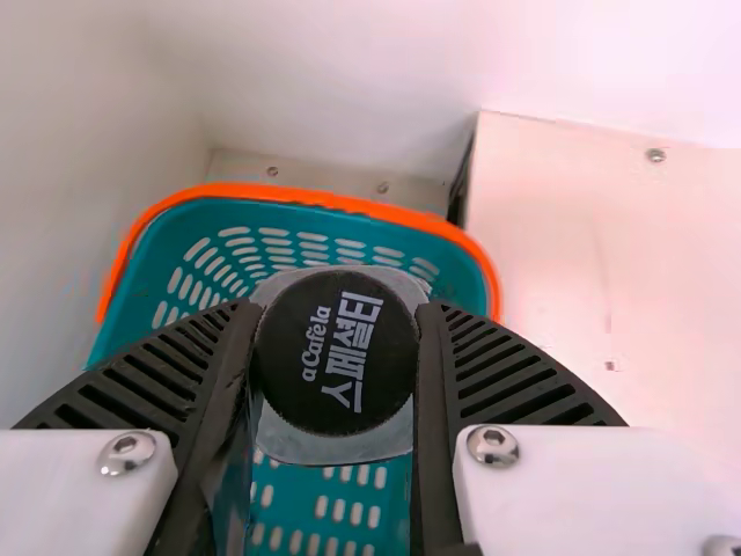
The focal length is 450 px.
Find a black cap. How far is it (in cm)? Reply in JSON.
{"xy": [338, 338], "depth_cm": 10.3}
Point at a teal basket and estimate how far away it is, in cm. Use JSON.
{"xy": [206, 249], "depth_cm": 39.5}
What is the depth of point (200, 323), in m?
0.109
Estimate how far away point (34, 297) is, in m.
0.355
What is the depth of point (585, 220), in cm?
40.2
